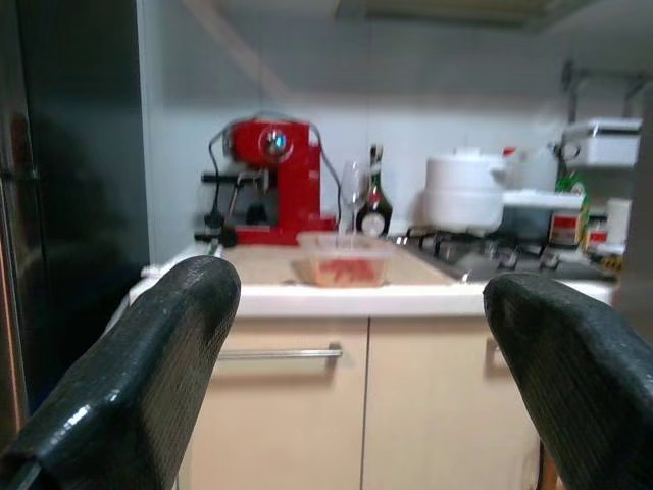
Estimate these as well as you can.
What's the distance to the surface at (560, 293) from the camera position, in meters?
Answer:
Roughly 0.080 m.
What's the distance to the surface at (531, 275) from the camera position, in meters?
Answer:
Roughly 0.094 m.
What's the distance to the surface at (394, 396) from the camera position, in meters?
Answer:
Roughly 0.647 m.
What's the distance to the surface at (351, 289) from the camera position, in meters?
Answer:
Roughly 0.617 m.
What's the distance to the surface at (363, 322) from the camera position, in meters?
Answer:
Roughly 0.618 m.
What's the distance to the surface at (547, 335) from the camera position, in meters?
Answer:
Roughly 0.077 m.
